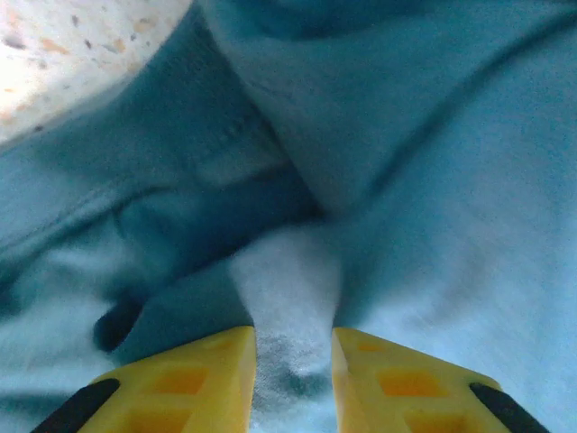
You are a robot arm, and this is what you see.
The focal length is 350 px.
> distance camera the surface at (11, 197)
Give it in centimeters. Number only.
7.4
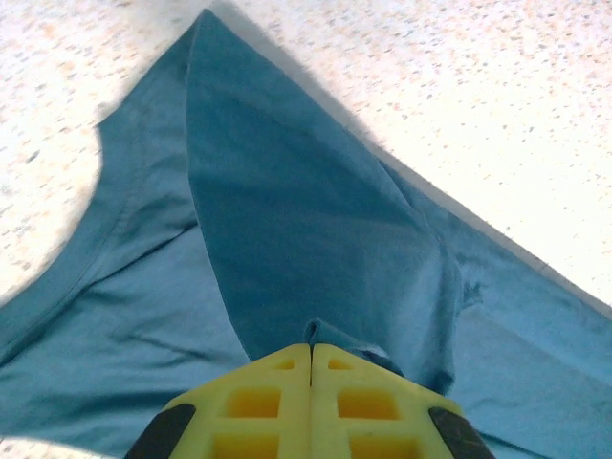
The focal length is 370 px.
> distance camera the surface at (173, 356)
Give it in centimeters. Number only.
25.1
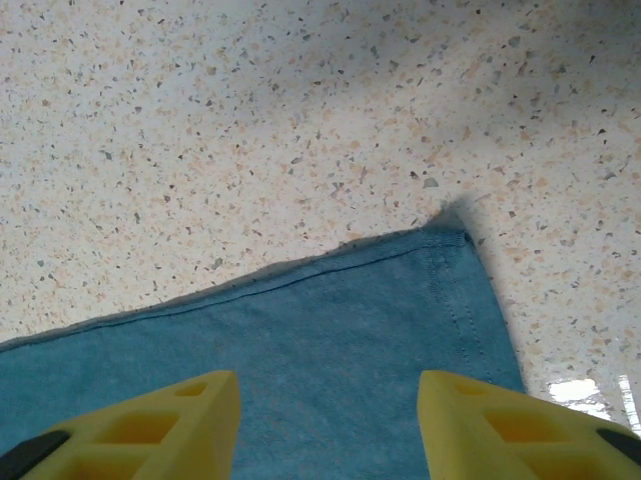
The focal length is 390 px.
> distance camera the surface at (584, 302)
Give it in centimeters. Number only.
14.4
